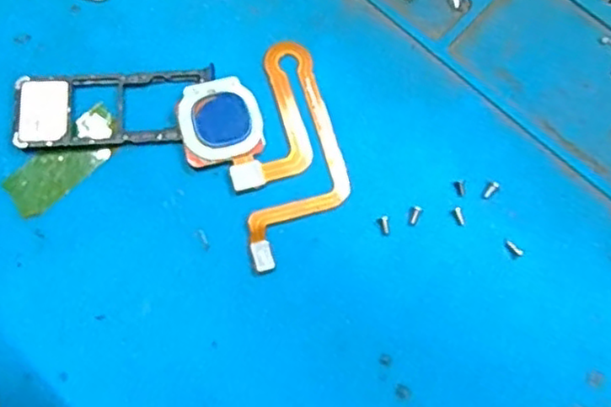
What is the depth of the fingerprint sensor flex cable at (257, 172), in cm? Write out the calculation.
Edge pixels: (293, 42), (255, 273)
Real size ~ 4.5 cm
Size in pixels = sqrt((293 - 255)**2 + (273 - 42)**2) = 234 px
Focal length ~ 670 px
Distance from the camera = focal length * real size / size in pixels = 670 * 4.5 / 234 = 12.9 cm
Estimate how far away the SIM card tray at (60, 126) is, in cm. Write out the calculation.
Edge pixels: (14, 87), (213, 77)
Real size ~ 3.9 cm
Size in pixels = sqrt((213 - 14)**2 + (87 - 77)**2) = 199 px
Distance from the camera = focal length * real size / size in pixels = 670 * 3.9 / 199 = 13.1 cm
